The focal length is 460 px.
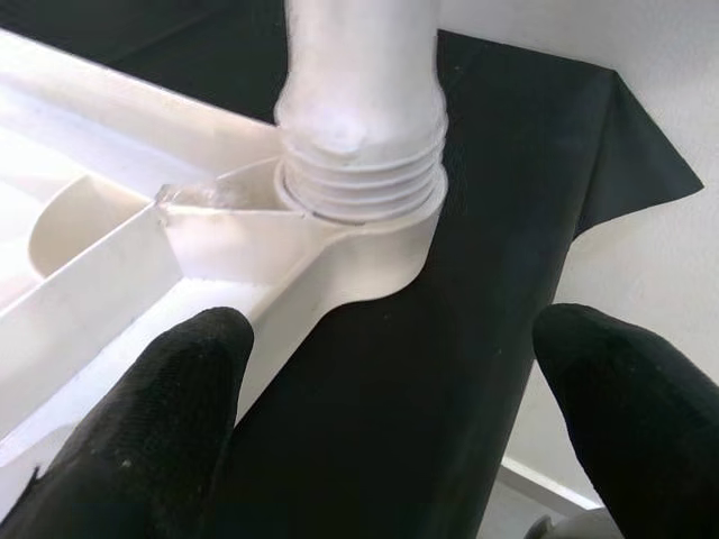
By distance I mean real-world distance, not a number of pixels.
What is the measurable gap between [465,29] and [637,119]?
0.153m

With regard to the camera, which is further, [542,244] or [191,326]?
[542,244]

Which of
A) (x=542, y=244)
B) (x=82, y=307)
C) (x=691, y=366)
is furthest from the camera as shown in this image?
(x=542, y=244)

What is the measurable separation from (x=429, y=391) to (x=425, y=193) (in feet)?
0.254

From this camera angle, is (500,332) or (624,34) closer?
(500,332)

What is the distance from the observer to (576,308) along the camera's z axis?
0.317 ft

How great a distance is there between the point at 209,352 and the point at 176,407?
0.012 metres

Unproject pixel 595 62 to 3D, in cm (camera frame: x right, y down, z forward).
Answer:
(17.6, -15.6, 34.5)

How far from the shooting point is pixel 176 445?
65mm

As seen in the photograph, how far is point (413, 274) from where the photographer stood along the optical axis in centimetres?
21.0

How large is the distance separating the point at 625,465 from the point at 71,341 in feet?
0.576

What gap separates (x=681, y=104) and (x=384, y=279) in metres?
0.288

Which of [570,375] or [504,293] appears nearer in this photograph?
[570,375]

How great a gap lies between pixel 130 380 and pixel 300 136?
103mm

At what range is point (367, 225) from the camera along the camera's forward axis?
168 millimetres

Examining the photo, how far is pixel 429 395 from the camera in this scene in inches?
7.10

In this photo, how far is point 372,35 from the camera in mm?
134

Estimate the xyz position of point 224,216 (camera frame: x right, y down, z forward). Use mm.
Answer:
(-52, -20, 172)

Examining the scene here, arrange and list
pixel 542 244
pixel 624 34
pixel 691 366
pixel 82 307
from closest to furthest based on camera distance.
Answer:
pixel 691 366 < pixel 82 307 < pixel 542 244 < pixel 624 34

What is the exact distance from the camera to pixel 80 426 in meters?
0.064

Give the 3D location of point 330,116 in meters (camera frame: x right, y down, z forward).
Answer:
(-0.010, -0.048, 0.146)

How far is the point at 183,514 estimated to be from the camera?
0.063 metres

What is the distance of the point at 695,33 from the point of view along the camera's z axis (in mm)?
305
